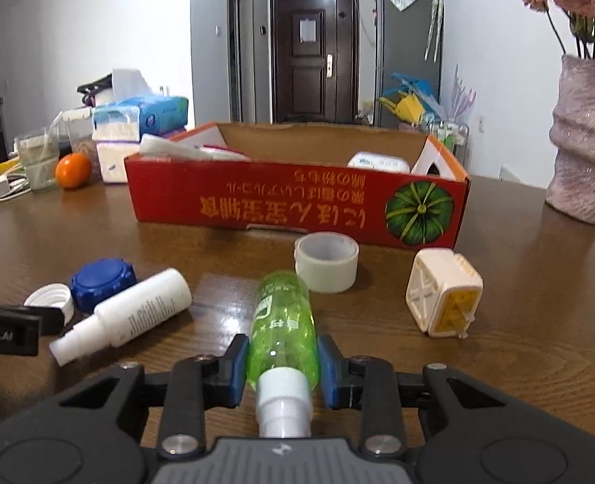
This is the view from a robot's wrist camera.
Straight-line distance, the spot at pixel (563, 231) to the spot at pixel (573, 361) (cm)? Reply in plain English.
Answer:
Taking depth into account, the spot at pixel (563, 231) and the spot at pixel (573, 361) are 26.0 cm apart.
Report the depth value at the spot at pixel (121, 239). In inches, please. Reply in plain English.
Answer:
The spot at pixel (121, 239) lies at roughly 12.3 in from the camera.
